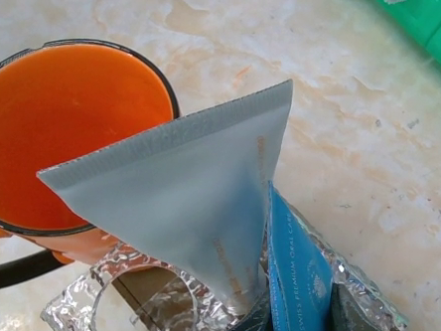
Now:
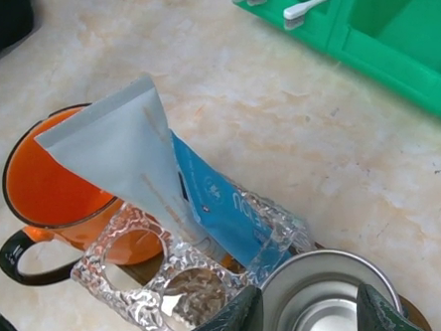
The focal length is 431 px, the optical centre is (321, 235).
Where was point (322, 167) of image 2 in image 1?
[385, 192]
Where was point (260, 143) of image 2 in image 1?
[313, 139]
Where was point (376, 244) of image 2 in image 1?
[433, 310]
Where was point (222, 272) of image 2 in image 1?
out of view
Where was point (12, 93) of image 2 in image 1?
out of view
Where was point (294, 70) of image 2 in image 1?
[373, 53]
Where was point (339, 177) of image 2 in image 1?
[403, 211]
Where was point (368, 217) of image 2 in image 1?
[430, 273]
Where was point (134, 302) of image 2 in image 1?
out of view
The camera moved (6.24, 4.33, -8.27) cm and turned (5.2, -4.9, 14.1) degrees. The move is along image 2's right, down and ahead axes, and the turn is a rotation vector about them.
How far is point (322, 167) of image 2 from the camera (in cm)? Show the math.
Match in image 1: (385, 192)
Lens distortion: small
Without the rotation = (385, 192) rotated by (-5.2, 4.9, -14.1) degrees = (415, 212)
Shift in x = 415 - 322 = 93 px
Pixels from centre = 415 - 321 = 94 px
Depth = (focal length · move right - pixels from centre · move ahead) / shift = (431 · 6.24 - 94 · (-8.27)) / 93 = (2689.44 - (-777.38)) / 93 = 3466.82 / 93 = 37.3 cm
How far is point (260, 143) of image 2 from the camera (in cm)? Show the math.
Match in image 1: (313, 139)
Lens distortion: small
Without the rotation = (313, 139) rotated by (-5.2, 4.9, -14.1) degrees = (331, 179)
Shift in x = 331 - 260 = 71 px
Pixels from centre = 331 - 321 = 10 px
Depth = (focal length · move right - pixels from centre · move ahead) / shift = (431 · 6.24 - 10 · (-8.27)) / 71 = (2689.44 - (-82.7)) / 71 = 2772.14 / 71 = 39.0 cm
